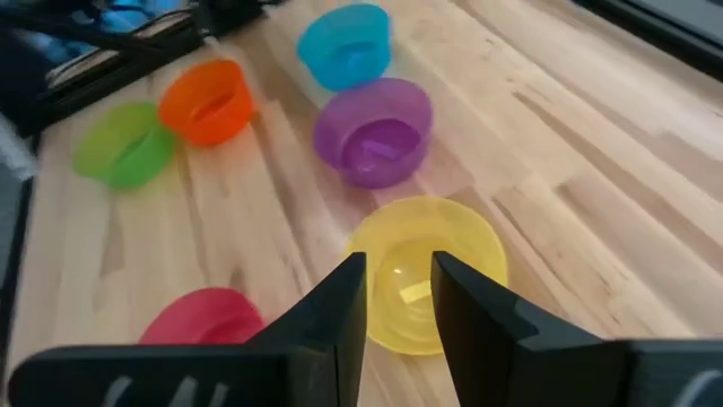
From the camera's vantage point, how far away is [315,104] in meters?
0.446

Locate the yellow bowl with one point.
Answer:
(424, 271)

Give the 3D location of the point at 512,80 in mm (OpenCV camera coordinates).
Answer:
(154, -131, 387)

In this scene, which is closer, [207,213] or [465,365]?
[465,365]

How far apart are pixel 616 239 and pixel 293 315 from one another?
294 mm

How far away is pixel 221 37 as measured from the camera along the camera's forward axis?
58.9 centimetres

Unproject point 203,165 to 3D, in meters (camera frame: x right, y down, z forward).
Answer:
(-0.198, -0.047, 0.441)

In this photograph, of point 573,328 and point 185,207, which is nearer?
point 573,328

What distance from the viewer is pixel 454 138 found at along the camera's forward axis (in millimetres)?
367

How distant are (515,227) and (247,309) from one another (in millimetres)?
232

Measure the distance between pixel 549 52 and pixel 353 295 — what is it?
419mm

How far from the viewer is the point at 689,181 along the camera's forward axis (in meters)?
0.286

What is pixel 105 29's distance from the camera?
21.08 inches

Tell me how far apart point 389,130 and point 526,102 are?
0.465ft

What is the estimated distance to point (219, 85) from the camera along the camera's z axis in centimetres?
49.6

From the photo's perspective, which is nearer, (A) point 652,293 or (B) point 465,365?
(B) point 465,365

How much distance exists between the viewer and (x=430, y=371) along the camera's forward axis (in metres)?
0.264

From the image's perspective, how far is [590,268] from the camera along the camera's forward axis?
0.894 feet
